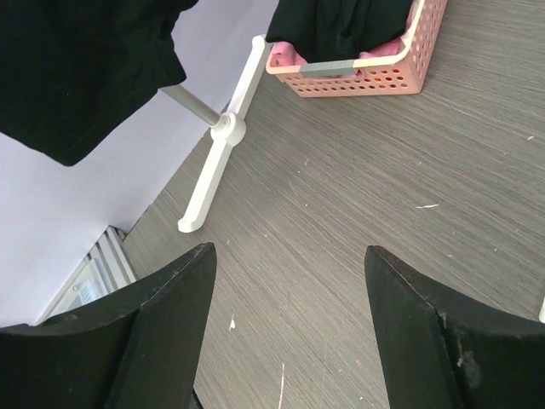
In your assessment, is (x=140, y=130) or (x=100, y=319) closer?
(x=100, y=319)

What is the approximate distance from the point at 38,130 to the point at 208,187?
26.3 centimetres

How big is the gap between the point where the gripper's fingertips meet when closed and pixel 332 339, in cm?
30.0

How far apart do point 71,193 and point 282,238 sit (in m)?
0.435

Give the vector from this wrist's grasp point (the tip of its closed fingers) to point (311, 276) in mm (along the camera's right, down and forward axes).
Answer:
(43, 70, 308)

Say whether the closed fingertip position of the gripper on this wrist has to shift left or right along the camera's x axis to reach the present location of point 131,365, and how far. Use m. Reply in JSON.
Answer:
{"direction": "left", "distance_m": 0.035}

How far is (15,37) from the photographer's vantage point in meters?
0.338

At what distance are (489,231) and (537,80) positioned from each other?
0.177 meters

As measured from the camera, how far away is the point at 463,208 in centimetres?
37.8

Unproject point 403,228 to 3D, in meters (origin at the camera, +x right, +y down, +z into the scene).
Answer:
(0.149, 0.028, 0.410)

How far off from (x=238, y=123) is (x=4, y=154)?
37.2 cm

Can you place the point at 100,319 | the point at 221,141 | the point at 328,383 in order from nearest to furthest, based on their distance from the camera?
1. the point at 100,319
2. the point at 328,383
3. the point at 221,141

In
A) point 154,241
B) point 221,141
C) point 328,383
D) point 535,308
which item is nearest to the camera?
point 535,308

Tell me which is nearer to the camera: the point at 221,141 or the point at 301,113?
the point at 301,113

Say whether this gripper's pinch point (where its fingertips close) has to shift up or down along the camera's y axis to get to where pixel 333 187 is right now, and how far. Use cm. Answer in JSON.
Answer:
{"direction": "up", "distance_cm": 4.2}

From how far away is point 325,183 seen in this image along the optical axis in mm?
496

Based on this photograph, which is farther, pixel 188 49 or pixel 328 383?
pixel 188 49

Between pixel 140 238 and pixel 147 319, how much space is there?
2.148 ft

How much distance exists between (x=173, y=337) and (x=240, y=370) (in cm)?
40.8

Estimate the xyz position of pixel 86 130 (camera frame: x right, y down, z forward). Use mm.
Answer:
(-199, -79, 407)

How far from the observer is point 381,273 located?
0.391 ft

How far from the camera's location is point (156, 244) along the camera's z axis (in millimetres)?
663

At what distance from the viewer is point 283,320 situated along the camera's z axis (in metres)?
0.457

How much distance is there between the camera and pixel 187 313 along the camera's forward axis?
0.113 meters

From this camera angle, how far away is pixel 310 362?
0.417 metres

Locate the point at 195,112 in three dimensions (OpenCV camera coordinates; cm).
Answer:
(-11.9, -14.2, 58.2)

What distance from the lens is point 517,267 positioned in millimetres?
330
